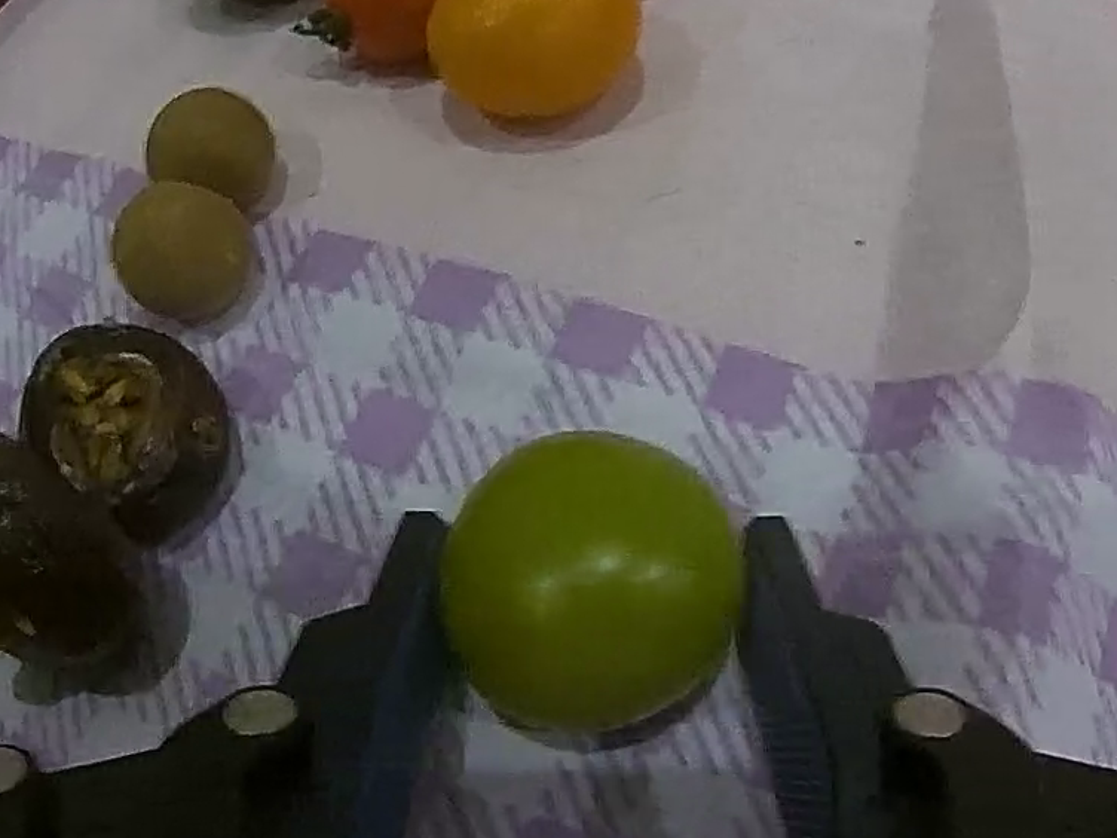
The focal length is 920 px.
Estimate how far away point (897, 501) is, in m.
0.127
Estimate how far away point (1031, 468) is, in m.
0.119
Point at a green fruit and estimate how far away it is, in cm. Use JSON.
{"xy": [588, 599], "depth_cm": 9.6}
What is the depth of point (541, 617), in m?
0.097
